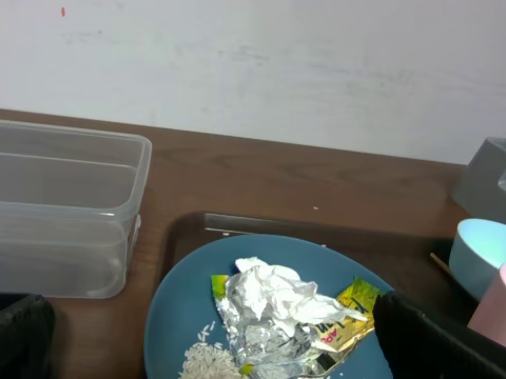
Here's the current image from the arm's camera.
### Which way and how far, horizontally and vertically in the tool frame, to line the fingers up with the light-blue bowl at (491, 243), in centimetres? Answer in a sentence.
The alignment correction needed for the light-blue bowl at (491, 243) in the gripper's own frame is 31.5 cm right and 15.2 cm down.

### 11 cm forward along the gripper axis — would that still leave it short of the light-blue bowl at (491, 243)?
yes

